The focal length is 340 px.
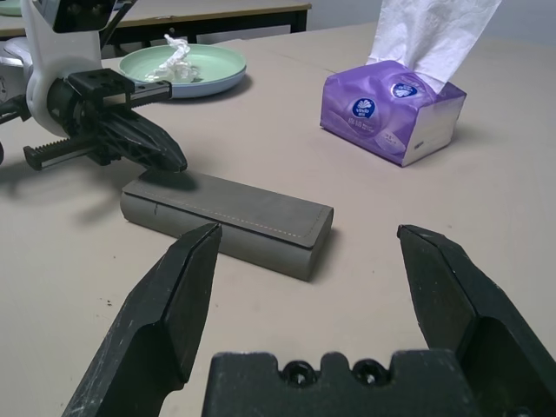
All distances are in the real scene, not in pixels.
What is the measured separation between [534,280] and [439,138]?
0.609ft

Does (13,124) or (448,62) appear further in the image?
(13,124)

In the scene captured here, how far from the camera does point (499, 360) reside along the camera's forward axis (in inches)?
2.89

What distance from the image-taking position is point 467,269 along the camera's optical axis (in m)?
0.090

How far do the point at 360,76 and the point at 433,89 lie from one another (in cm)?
7.5

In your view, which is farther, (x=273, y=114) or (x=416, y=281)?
(x=273, y=114)

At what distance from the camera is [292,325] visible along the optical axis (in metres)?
0.195

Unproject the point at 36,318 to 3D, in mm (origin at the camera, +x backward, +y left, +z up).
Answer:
(-191, 135, -63)

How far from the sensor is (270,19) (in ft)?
4.450

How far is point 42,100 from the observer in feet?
0.814

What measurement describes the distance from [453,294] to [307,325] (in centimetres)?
12.1

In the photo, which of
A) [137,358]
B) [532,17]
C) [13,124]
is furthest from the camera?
[532,17]

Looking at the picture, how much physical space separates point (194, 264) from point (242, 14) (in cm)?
137.0

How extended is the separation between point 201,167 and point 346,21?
173.0 centimetres

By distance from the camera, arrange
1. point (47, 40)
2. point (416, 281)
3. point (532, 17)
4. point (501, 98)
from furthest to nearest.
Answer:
point (532, 17)
point (501, 98)
point (47, 40)
point (416, 281)

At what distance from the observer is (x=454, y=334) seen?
8.3 centimetres

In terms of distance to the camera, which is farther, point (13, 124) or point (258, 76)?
point (258, 76)

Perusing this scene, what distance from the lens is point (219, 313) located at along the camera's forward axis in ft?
0.656

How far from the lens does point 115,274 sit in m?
0.220

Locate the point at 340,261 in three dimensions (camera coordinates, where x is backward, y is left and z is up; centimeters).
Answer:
(-23.6, -4.5, -3.7)

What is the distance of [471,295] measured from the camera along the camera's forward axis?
0.081 metres

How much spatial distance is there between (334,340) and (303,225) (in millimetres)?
74

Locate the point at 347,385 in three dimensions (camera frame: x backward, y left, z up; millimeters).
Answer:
(-57, -12, -30)
